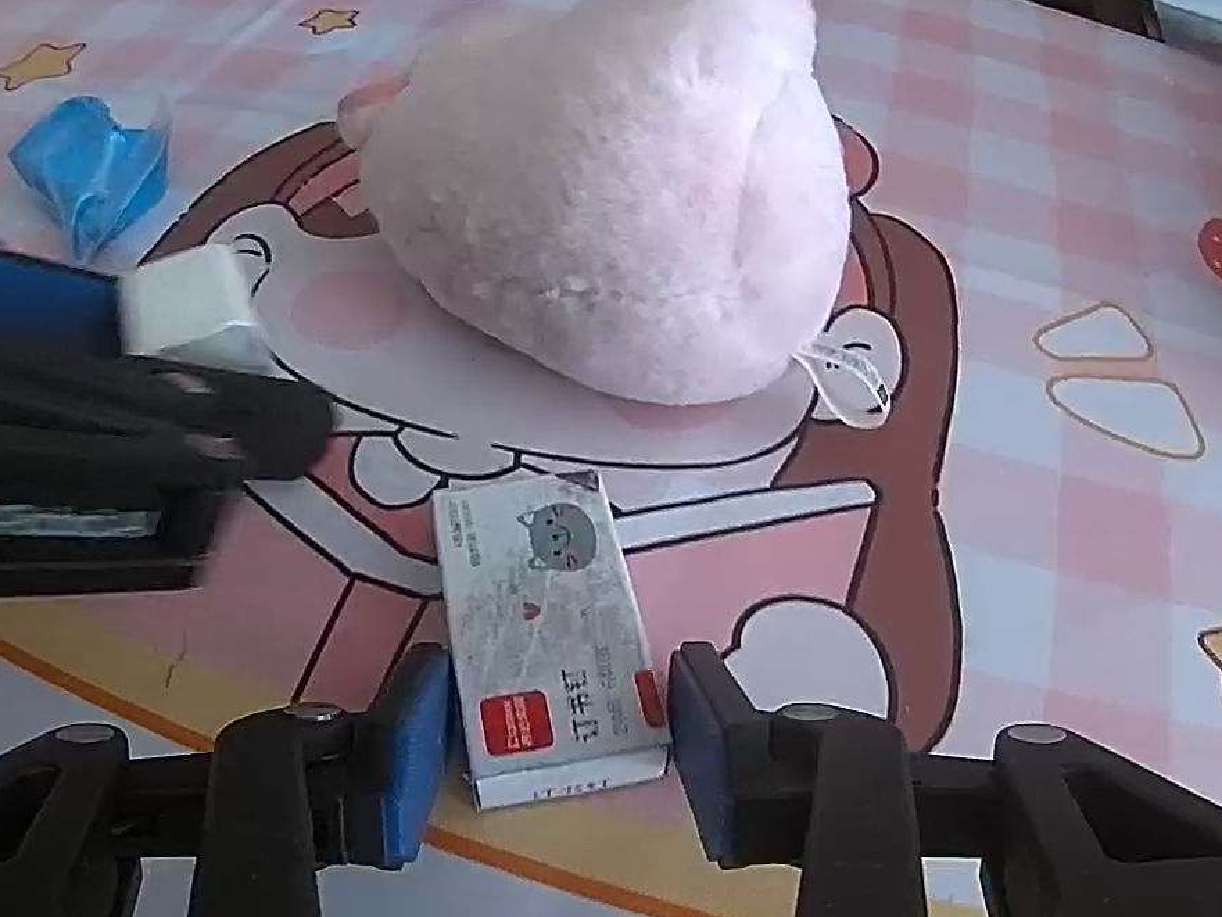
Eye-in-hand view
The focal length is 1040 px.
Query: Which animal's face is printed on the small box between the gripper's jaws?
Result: A grey cat's face
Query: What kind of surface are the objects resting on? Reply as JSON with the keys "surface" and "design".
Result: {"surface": "tablecloth or mat", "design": "pink and white checks with a large cartoon character"}
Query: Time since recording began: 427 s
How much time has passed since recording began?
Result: 427 seconds
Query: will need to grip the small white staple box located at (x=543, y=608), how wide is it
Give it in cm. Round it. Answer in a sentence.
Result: Side to side, the width of the small white staple box located at (x=543, y=608) is about 3 cm.
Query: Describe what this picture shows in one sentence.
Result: A black gripper with blue pads has its jaws on either side of a small white box, with a fluffy pale pink plush behind it, a crumpled blue item to the left, and another dark device holding a white object at the left edge.
